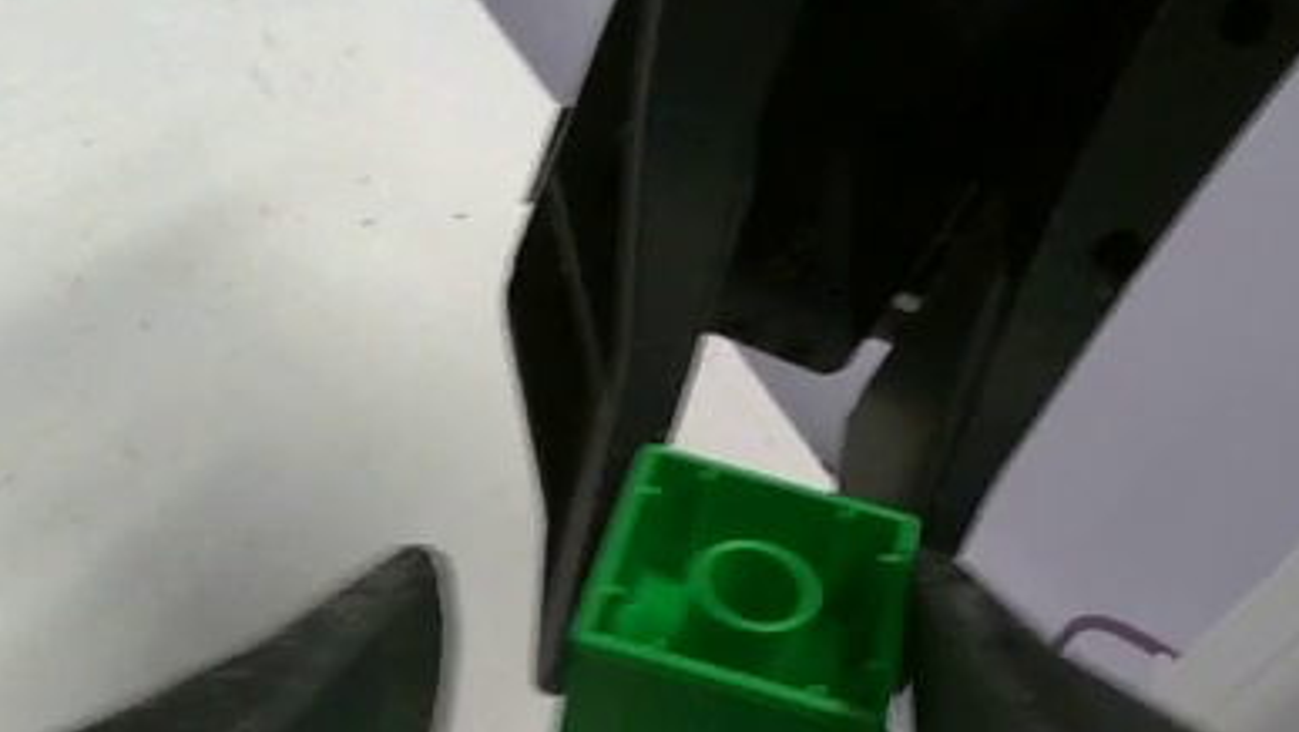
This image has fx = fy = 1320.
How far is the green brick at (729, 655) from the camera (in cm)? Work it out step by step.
Real size ≈ 3.2 cm
Edges: (577, 614), (891, 700)
Size in pixels = √((891 - 577)² + (700 - 614)²) = 326 px
Depth = focal length · real size / size in pixels = 1320 · 3.2 / 326 = 13.0 cm
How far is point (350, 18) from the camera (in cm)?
58.5
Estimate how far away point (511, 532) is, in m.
0.526
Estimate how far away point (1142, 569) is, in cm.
81.3
